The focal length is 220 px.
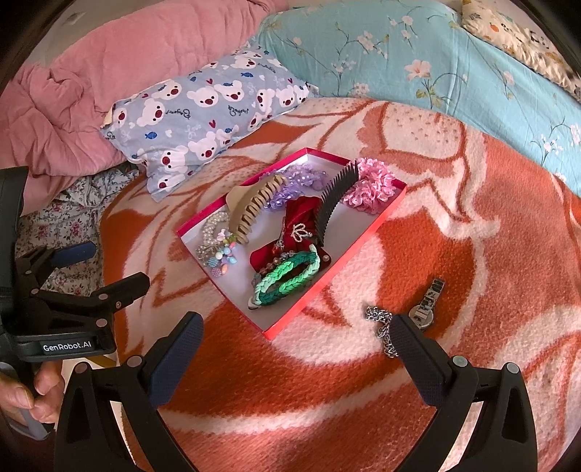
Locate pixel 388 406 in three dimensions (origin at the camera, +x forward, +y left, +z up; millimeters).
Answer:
(150, -83, -140)

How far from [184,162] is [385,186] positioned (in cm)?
41.8

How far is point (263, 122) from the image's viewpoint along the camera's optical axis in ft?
1.839

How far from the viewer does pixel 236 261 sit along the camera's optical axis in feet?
0.919

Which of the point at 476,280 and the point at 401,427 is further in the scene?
the point at 476,280

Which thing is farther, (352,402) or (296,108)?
(296,108)

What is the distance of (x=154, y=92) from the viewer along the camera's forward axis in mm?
349

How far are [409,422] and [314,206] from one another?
0.872 feet

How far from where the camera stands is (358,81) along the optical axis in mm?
454

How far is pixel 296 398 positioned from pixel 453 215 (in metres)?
0.341

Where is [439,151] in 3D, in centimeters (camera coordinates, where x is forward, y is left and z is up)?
(36.2, -30.0, 20.3)

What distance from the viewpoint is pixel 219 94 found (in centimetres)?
41.5

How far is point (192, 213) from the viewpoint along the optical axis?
0.359 metres

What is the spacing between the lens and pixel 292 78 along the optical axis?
52.4 cm

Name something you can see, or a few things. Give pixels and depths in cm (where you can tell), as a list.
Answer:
- watch (427, 303): 21.7 cm
- black comb (334, 198): 28.9 cm
- pink quilt (73, 94)
- green braided bracelet (287, 280)
- red box (358, 247): 25.7 cm
- silver chain (381, 323)

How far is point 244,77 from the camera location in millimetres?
440

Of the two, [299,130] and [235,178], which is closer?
[235,178]

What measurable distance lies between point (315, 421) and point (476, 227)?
34.9 centimetres
